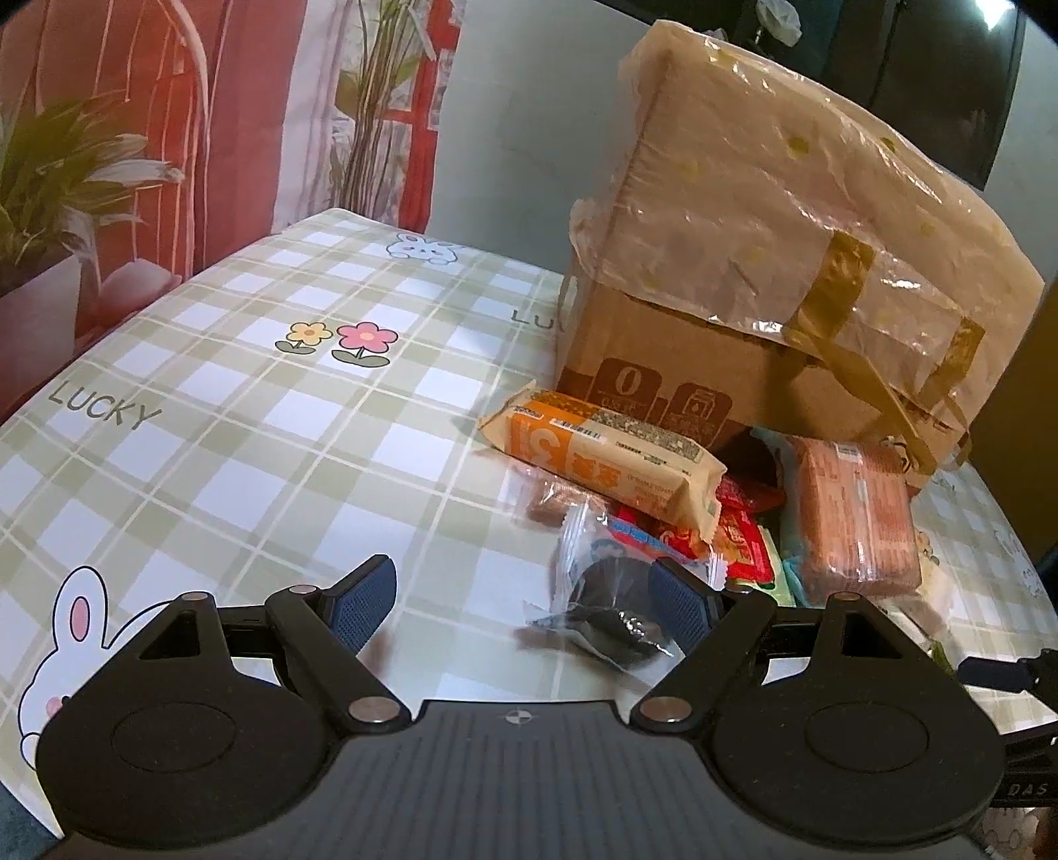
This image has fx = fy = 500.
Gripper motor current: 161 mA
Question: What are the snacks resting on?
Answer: They are resting on a table covered with a checked, cartoon-printed cloth.

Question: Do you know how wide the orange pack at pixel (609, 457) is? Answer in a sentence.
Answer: My estimate is 41mm.

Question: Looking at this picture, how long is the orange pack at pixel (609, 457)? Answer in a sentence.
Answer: I'd guess 116mm.

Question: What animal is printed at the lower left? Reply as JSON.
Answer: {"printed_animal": "rabbit"}

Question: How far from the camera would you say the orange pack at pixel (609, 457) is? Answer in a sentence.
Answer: It's 220mm away.

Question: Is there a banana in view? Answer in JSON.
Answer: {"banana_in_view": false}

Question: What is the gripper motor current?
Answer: The gripper motor current is 161 mA.

